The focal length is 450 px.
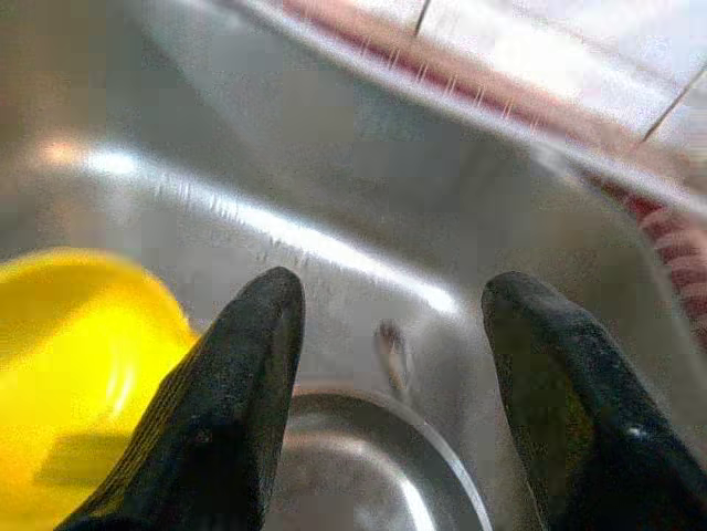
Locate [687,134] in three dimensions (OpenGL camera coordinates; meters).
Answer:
(0.242, 0.090, -0.319)

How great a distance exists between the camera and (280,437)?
0.08m

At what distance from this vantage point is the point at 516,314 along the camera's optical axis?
0.08 metres

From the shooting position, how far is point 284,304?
8.2 centimetres

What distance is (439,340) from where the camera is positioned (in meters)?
0.32

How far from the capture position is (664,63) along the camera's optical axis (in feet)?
0.97

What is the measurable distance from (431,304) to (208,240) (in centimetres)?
16.8

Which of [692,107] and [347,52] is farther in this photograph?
[692,107]

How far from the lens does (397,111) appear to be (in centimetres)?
26.0

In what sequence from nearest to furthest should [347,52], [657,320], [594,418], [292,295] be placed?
[594,418]
[292,295]
[657,320]
[347,52]

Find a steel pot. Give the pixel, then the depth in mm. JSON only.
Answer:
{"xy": [354, 475], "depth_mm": 235}

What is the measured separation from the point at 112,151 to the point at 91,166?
1.8cm

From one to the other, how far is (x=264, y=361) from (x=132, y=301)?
17.0cm

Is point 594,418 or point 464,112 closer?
point 594,418

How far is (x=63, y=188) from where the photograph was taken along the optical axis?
297 mm

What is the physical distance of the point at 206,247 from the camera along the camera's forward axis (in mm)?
310

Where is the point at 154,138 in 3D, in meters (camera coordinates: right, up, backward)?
(-0.140, 0.085, -0.311)

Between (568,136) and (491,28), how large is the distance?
0.10 meters
